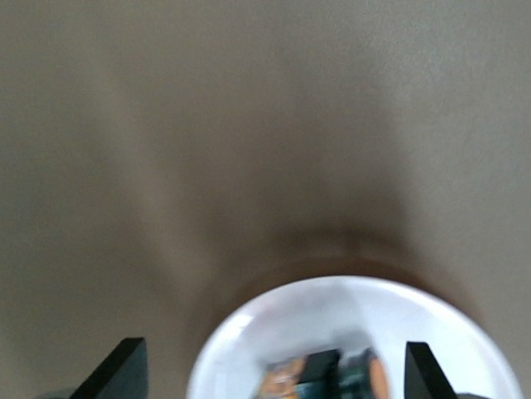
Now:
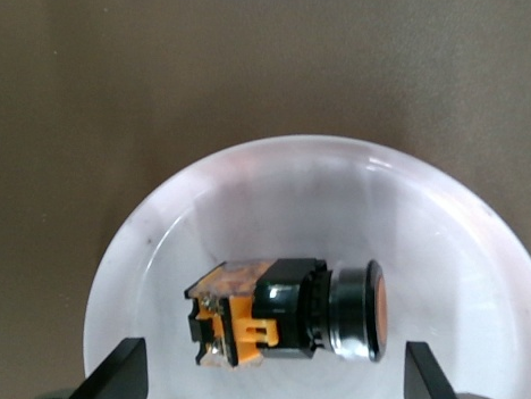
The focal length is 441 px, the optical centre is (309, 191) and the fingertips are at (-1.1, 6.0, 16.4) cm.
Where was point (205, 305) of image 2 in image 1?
out of view
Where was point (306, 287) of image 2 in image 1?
[329, 377]
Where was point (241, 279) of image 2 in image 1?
[283, 379]
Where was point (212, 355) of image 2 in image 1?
out of view
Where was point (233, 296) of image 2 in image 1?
[281, 397]
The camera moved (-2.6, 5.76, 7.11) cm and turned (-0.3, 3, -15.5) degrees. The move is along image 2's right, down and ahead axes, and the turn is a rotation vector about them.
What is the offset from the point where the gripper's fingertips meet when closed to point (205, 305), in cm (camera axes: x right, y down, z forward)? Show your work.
Same point in image 1: out of view, so can't triangulate
Estimated depth ≈ 14.9 cm
Right of the camera = (x − centre x) × depth / focal length = (205 − 309) × 14.9 / 441 = -3.5 cm
Down from the camera = (y − centre y) × depth / focal length = (305 − 191) × 14.9 / 441 = 3.9 cm
From the fingertips = (right, down, depth) − fingertips = (-3.5, 3.9, 14.9) − (-1.1, 6.0, 16.4) = (-2.4, -2.1, -1.5) cm
If I closed now, would that point be between the fingertips? no
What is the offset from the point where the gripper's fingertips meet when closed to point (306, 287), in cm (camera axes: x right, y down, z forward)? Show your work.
Same point in image 1: (329, 377)
Lens distortion: small
Corrected for the turn = (329, 377) rotated by (0.3, -3, 15.5) degrees = (256, 370)
Parallax in y = 370 − 287 = 83 px
Pixels from centre = 370 − 191 = 179 px
Depth = (focal length × move down − pixels from centre × move ahead) / parallax = (441 × 5.76 − 179 × 7.11) / 83 = (2540.16 − 1272.69) / 83 = 1267.47 / 83 = 15.3 cm
Right of the camera = (x − centre x) × depth / focal length = (306 − 309) × 15.3 / 441 = -0.1 cm
Down from the camera = (y − centre y) × depth / focal length = (287 − 191) × 15.3 / 441 = 3.3 cm
From the fingertips = (right, down, depth) − fingertips = (-0.1, 3.3, 15.3) − (-1.1, 6.0, 16.4) = (1.0, -2.7, -1.1) cm
If I closed now, would that point be between the fingertips? no
